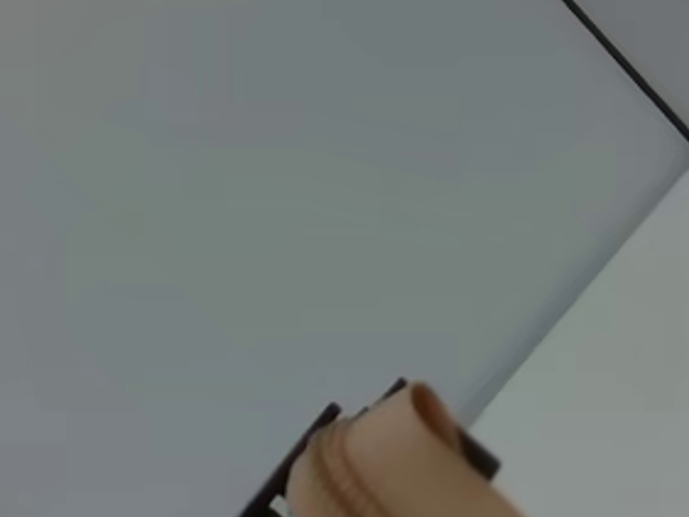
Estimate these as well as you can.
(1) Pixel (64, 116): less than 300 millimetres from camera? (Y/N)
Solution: N
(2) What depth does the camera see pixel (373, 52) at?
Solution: Close to 764 millimetres.
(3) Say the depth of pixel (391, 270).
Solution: Around 783 millimetres.
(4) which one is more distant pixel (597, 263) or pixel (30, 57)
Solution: pixel (597, 263)
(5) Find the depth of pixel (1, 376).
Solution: It's 721 millimetres away.
